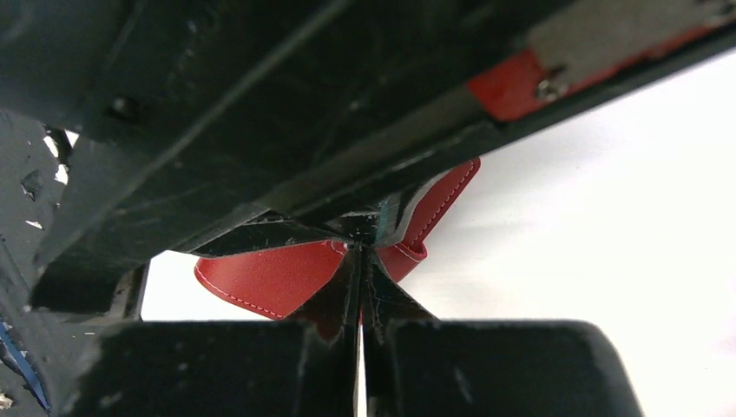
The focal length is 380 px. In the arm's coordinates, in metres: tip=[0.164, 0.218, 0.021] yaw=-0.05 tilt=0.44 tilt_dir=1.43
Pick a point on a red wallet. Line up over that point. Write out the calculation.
Red wallet: at (269, 280)
Going straight down, the gripper lands at: (360, 229)
Error right in the image ≈ -0.039 m
Error up in the image ≈ -0.014 m
Image right, in the arm's axes = (cos(yaw), sin(yaw)) = (cos(-0.05), sin(-0.05)) = (0.999, -0.050)
Image up, in the arm's axes = (-sin(yaw), cos(yaw)) = (0.050, 0.999)
Move = error right × image right + error up × image up = -0.039 × (0.999, -0.050) + (-0.014) × (0.050, 0.999) = (-0.040, -0.012) m
New position = tip + move = (0.164, 0.218) + (-0.040, -0.012) = (0.124, 0.206) m
Distance to move = √((-0.040)² + (-0.012)²) = 0.042 m
Lined up before the move (within 0.02 m)? 0.042 ≥ 0.02, so no
